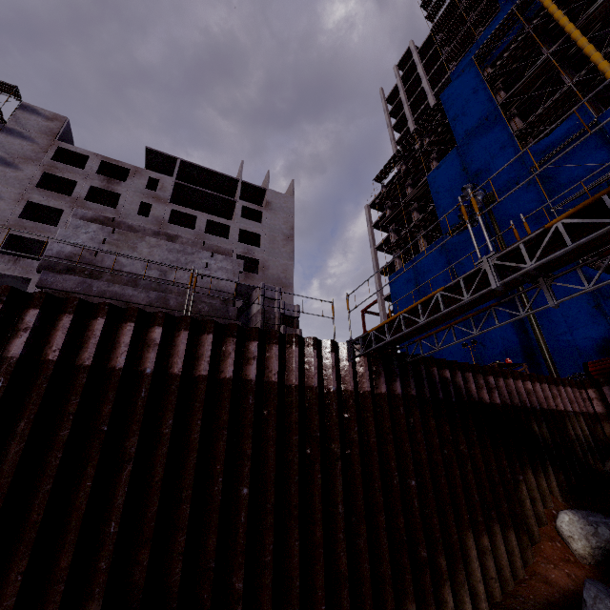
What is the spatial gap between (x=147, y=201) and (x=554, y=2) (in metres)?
39.7

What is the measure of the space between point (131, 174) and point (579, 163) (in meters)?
41.1

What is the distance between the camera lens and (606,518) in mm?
7609

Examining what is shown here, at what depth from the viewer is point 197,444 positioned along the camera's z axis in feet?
18.2

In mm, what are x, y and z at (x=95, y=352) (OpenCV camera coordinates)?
(-3765, 849, 5488)

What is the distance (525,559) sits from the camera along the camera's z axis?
766 centimetres

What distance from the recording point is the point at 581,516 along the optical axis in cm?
768

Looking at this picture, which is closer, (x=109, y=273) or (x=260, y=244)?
(x=109, y=273)

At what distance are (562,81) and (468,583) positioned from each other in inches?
1326

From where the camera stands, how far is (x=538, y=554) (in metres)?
7.71

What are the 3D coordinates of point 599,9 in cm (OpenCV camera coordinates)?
(1987, -1994, 2055)

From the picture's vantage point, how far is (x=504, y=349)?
21422 mm

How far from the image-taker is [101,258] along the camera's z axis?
6898 millimetres

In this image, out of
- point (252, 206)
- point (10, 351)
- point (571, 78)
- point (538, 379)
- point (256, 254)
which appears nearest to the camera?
point (10, 351)

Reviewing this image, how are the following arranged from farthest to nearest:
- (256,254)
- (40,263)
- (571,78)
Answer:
(256,254)
(571,78)
(40,263)

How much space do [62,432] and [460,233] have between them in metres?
29.2

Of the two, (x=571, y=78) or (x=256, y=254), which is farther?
(x=256, y=254)

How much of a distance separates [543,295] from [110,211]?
39130mm

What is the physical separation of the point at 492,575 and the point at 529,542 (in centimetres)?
166

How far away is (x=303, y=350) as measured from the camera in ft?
24.7

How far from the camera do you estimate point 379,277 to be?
4000 centimetres

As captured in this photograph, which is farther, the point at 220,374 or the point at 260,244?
the point at 260,244

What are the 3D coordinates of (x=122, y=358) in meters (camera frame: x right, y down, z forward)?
(-3.36, 0.99, 5.61)
